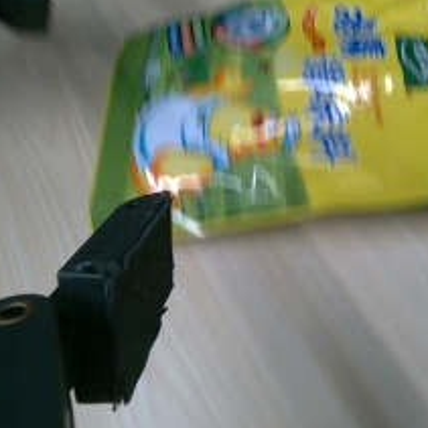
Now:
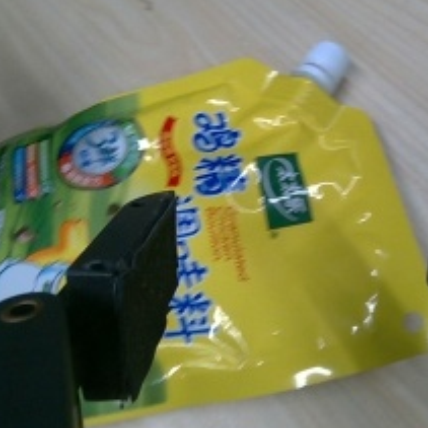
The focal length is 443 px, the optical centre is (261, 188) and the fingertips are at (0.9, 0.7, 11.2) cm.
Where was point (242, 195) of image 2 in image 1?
[382, 62]
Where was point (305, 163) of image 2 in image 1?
out of view
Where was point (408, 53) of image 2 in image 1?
out of view
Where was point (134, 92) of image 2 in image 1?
out of view
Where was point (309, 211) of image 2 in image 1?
out of view
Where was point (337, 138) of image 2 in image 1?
out of view
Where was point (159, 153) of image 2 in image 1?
[303, 31]
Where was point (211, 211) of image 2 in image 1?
[355, 72]
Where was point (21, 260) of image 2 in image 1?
[177, 90]
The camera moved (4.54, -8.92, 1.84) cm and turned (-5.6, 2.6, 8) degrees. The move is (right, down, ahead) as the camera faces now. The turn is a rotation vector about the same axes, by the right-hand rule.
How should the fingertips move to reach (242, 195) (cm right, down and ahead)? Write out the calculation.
Match in image 1: (382, 62)
Lens distortion: small
Without the rotation = (382, 62) rotated by (5.6, -2.6, -8) degrees = (342, 1)
Shift in y = 1 − 195 = -194 px
Pixels from centre = 1 − 188 = -187 px
Depth = (focal length × move down − pixels from centre × move ahead) / shift = (443 × (-8.92) − (-187) × 1.84) / (-194) = (-3951.56 − (-344.08)) / (-194) = -3607.48 / (-194) = 18.6 cm
Right of the camera = (x − centre x) × depth / focal length = (242 − 261) × 18.6 / 443 = -0.8 cm
Down from the camera = (y − centre y) × depth / focal length = (195 − 188) × 18.6 / 443 = 0.3 cm
Offset = (right, down, depth) − fingertips = (-0.8, 0.3, 18.6) − (0.9, 0.7, 11.2) = (-1.7, -0.4, 7.4) cm
Between the fingers? no
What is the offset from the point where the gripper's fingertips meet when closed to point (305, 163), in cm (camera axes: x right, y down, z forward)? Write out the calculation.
Match in image 1: out of view, so can't triangulate
Depth by eye ≈ 18.9 cm
Right of the camera = (x − centre x) × depth / focal length = (305 − 261) × 18.9 / 443 = 1.9 cm
Down from the camera = (y − centre y) × depth / focal length = (163 − 188) × 18.9 / 443 = -1.1 cm
Offset = (right, down, depth) − fingertips = (1.9, -1.1, 18.9) − (0.9, 0.7, 11.2) = (1.0, -1.8, 7.7) cm
Between the fingers? no
